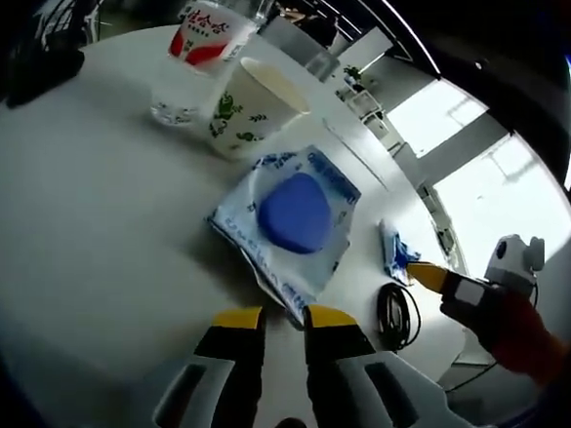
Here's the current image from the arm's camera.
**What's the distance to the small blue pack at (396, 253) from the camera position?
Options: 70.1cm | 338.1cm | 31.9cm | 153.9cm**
31.9cm

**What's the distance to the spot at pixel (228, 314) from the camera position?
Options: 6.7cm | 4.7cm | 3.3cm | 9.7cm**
9.7cm

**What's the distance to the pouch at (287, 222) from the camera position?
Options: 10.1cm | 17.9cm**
17.9cm

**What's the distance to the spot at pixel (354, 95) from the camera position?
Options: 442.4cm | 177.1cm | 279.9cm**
279.9cm

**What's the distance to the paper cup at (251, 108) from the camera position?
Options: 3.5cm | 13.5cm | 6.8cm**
13.5cm

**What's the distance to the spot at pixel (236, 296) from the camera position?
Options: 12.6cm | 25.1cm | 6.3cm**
12.6cm

